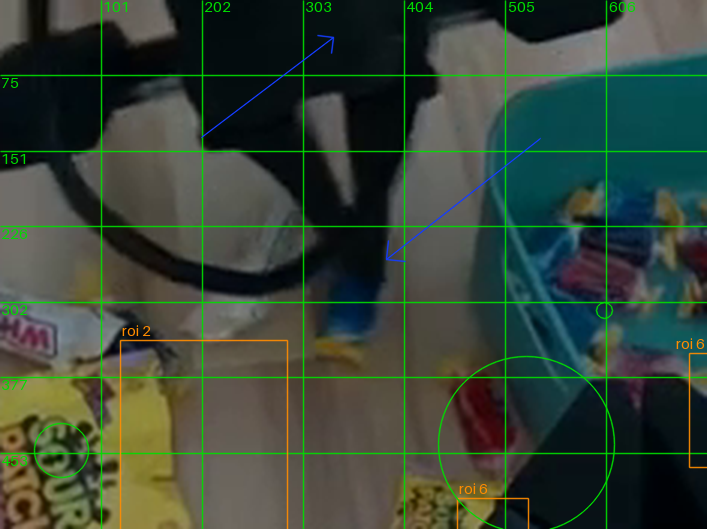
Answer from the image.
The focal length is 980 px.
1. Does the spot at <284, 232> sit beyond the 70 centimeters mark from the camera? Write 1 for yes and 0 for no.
0
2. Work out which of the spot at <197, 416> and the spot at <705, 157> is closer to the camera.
the spot at <197, 416>
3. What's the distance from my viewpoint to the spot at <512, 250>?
29.8 centimeters
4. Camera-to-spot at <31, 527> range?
29.7 centimeters
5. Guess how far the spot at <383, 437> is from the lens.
33.8 centimeters
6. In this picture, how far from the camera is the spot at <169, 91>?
30.9 centimeters
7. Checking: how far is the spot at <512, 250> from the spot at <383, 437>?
8.4 centimeters
